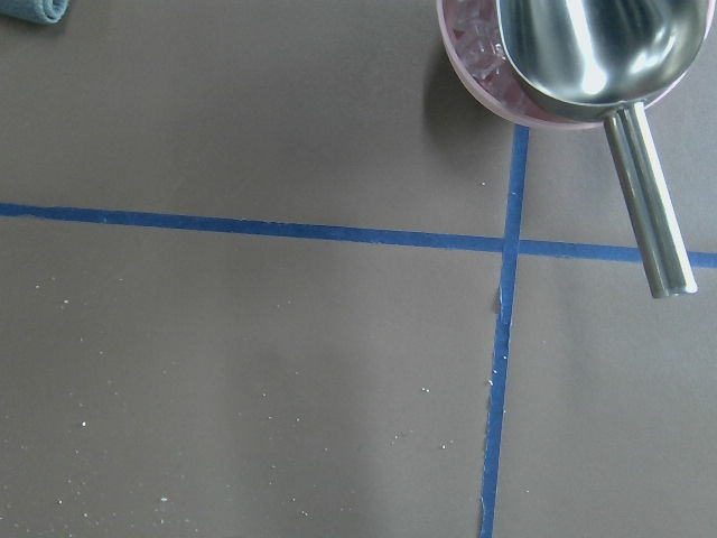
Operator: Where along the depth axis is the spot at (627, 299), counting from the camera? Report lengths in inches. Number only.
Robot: 13.8
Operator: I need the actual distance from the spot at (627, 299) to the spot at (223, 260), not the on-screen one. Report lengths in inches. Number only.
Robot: 11.0
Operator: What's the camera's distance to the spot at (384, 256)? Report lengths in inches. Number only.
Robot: 14.2
